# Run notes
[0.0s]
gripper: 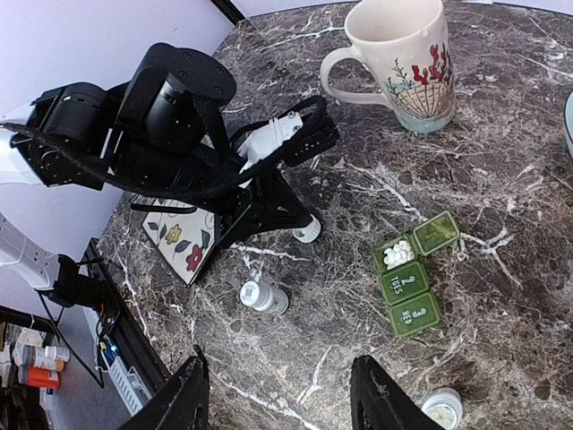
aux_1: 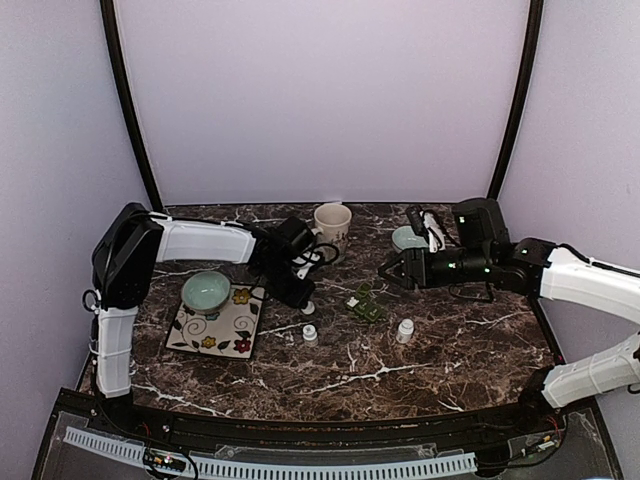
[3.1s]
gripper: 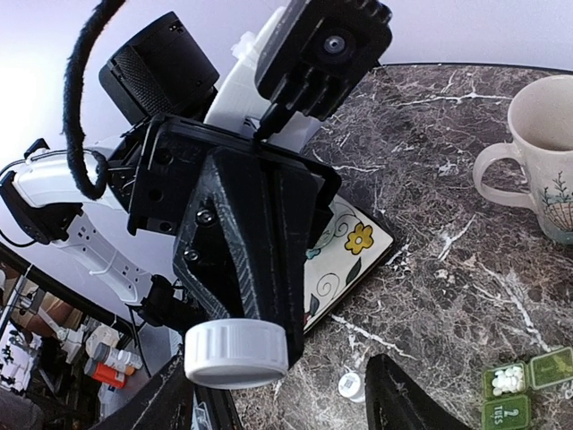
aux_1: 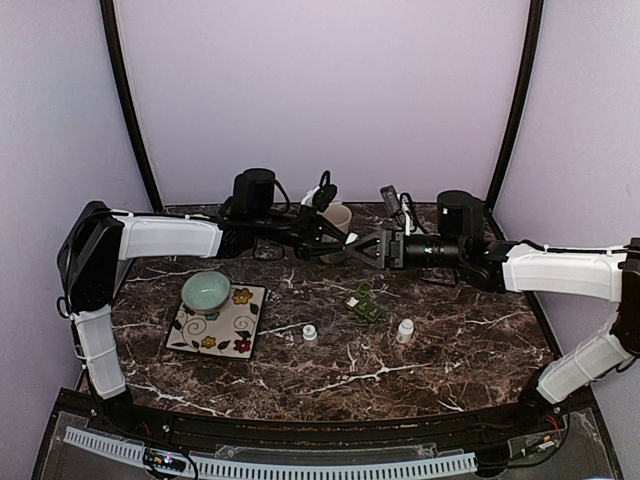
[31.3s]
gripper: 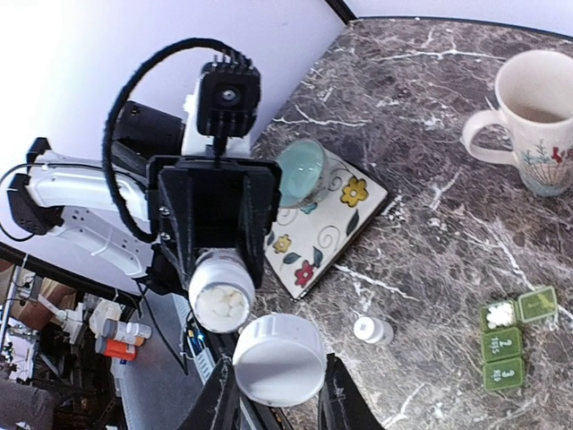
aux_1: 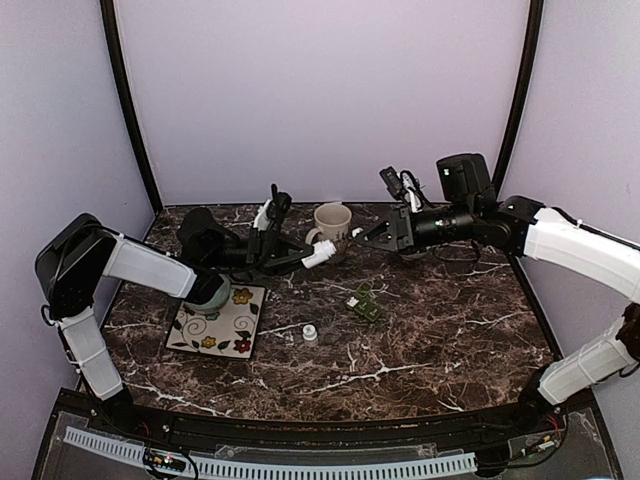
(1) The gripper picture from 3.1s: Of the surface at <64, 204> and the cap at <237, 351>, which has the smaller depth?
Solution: cap at <237, 351>
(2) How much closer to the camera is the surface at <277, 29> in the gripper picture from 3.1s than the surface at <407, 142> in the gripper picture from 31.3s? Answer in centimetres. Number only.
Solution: 32.2
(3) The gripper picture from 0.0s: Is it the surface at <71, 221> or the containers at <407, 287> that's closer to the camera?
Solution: containers at <407, 287>
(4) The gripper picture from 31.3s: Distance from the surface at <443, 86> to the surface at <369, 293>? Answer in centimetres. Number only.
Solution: 34.0
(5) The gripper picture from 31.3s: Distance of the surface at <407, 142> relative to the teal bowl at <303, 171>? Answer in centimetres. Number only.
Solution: 16.6
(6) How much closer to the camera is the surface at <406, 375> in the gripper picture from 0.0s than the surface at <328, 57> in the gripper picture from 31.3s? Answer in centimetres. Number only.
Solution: 44.3
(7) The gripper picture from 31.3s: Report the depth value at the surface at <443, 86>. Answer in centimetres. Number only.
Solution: 41.1
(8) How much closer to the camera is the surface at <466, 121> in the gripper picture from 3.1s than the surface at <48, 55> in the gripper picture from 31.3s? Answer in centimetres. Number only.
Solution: 6.6
